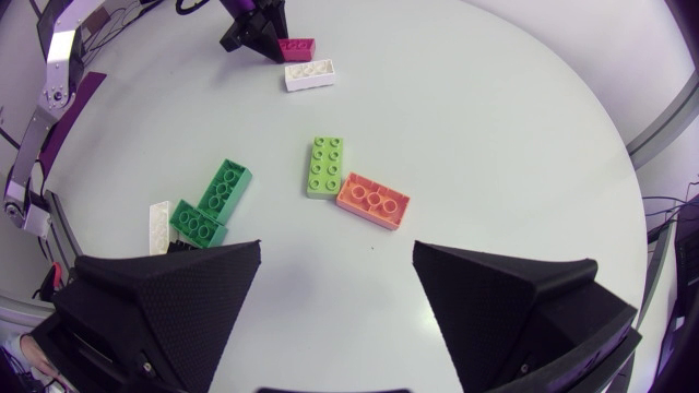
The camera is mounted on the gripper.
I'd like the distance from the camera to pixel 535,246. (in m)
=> ~0.221 m
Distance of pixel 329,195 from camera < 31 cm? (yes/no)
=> yes
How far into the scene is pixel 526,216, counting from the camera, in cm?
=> ~23.5 cm
